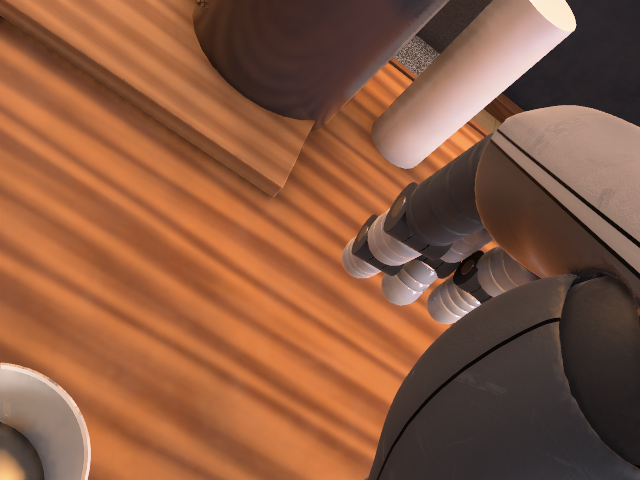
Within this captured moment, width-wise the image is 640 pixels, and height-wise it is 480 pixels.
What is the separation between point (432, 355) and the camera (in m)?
0.115

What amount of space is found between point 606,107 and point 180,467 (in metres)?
2.759

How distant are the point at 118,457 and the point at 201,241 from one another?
0.177 meters

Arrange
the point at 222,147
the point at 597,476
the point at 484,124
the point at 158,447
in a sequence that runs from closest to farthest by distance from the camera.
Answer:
the point at 597,476
the point at 158,447
the point at 222,147
the point at 484,124

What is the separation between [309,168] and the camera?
59.6 cm

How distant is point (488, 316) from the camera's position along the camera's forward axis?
108 mm

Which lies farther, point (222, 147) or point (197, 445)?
point (222, 147)

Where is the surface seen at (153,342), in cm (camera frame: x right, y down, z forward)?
(-11.8, 7.3, 42.9)

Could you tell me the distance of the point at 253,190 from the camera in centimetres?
54.4

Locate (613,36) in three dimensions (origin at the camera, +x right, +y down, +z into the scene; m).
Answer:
(1.193, -0.827, 2.450)

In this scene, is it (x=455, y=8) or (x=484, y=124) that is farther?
(x=484, y=124)

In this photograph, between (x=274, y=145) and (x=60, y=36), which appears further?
(x=274, y=145)

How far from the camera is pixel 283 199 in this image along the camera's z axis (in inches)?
21.97

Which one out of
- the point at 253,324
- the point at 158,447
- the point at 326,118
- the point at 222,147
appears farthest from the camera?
the point at 326,118

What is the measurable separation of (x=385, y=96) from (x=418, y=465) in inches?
25.60

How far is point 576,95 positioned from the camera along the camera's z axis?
267.8 centimetres

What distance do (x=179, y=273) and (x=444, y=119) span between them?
31.2 cm

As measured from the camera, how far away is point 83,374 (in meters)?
0.394

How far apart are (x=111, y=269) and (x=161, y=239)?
0.048 metres

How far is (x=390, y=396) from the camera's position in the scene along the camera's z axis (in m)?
0.518

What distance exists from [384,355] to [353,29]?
0.913ft

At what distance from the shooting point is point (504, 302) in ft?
0.356

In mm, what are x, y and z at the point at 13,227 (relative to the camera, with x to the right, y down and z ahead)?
(-211, -9, 414)
